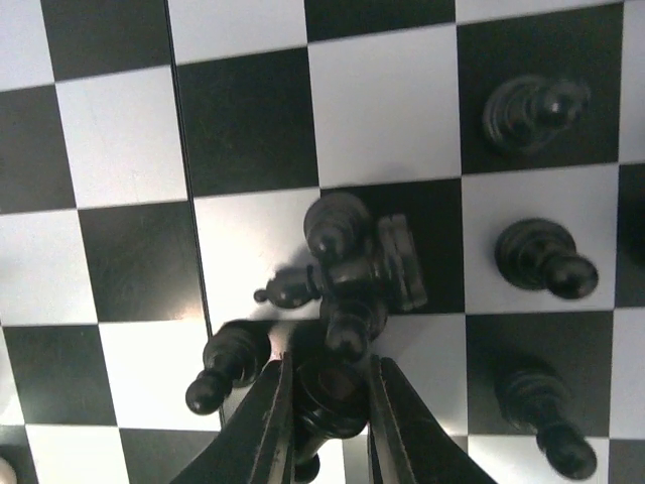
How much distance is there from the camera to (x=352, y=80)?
0.086 meters

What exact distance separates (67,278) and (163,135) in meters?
0.049

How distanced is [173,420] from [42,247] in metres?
0.059

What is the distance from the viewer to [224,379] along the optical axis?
85mm

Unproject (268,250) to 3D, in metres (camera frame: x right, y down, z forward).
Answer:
(-0.012, 0.002, 0.096)

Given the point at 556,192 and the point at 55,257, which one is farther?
the point at 55,257

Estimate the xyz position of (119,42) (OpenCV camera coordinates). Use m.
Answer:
(-0.048, -0.048, 0.093)

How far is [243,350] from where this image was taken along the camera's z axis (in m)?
0.094

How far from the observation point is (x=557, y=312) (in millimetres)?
88

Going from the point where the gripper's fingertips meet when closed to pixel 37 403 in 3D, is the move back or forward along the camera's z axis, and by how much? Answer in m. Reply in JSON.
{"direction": "forward", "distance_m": 0.020}

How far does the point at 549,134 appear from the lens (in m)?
0.076

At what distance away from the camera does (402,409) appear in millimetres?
67

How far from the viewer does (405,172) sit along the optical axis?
8.8 centimetres

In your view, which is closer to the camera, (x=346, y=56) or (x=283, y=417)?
(x=283, y=417)

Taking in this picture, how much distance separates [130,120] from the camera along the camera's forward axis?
96 millimetres

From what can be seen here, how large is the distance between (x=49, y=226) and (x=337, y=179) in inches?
3.07

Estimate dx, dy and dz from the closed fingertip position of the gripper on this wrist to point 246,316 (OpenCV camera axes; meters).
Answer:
(-0.021, -0.015, 0.004)

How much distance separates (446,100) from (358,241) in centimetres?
3.6

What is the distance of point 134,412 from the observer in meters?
0.111

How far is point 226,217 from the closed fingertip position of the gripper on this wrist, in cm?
4.7

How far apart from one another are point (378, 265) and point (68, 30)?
0.093 metres

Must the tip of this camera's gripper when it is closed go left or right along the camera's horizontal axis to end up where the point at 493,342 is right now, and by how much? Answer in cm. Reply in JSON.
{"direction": "right", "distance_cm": 3.8}

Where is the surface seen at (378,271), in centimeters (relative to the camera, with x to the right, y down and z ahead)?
(1.2, 0.6, 7.7)

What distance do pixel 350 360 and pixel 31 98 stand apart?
0.333 feet
